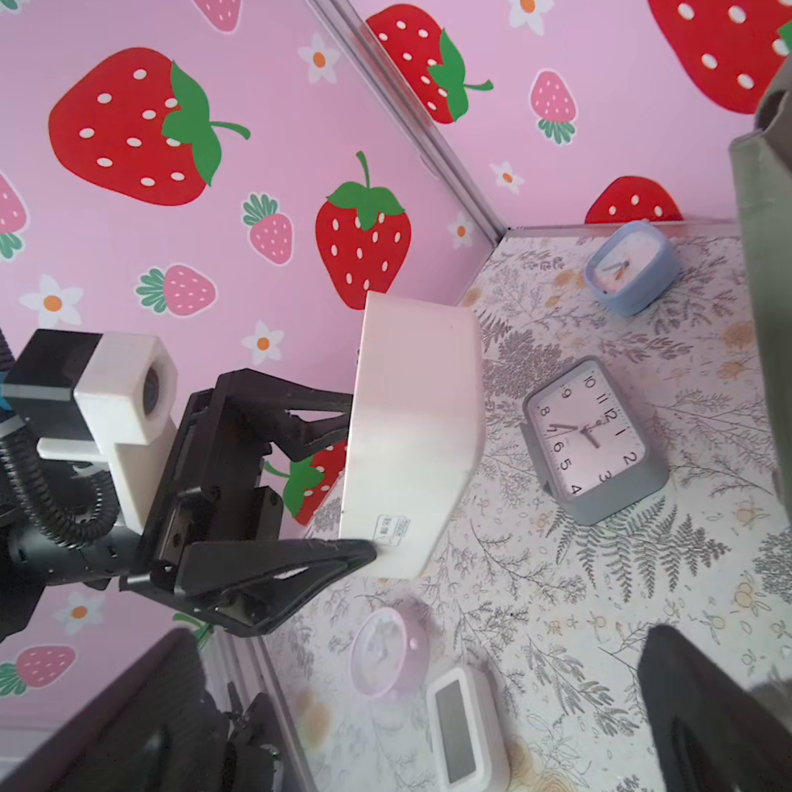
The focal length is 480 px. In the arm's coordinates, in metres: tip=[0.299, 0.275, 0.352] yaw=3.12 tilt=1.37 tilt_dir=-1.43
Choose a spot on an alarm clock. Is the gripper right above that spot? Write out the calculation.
Alarm clock: at (599, 466)
Going straight down, the gripper lands: below the picture
Error right in the picture ≈ -0.025 m
Error up in the picture ≈ 0.258 m
Picture right, in the arm's axes = (cos(yaw), sin(yaw)) = (cos(3.12), sin(3.12)) = (-1.000, 0.022)
Picture up, in the arm's axes = (-sin(yaw), cos(yaw)) = (-0.022, -1.000)
Move = error right × picture right + error up × picture up = -0.025 × (-1.000, 0.022) + 0.258 × (-0.022, -1.000) = (0.019, -0.259) m
New position = tip + move = (0.299, 0.275) + (0.019, -0.259) = (0.318, 0.016) m
Length of the move = √(0.019² + (-0.259)²) = 0.260 m
Lined up (within 0.02 m)? 0.260 ≥ 0.02, so no
